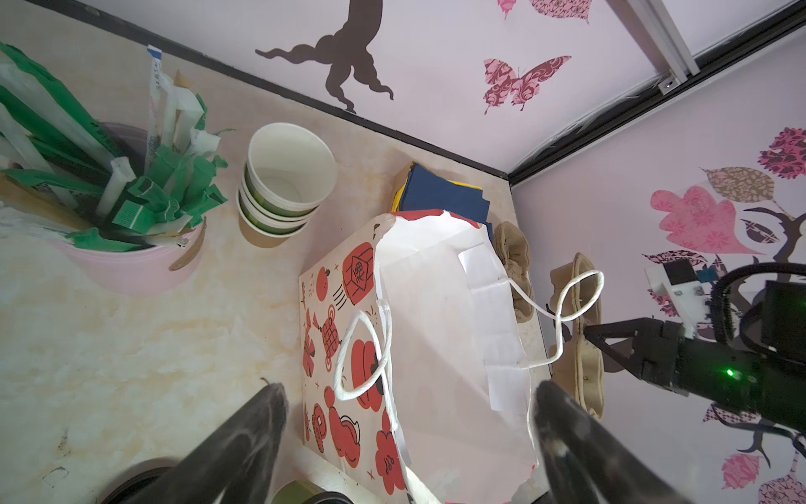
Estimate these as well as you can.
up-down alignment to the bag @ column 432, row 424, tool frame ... down: 25 centimetres
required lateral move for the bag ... right
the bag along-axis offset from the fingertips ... 15 centimetres
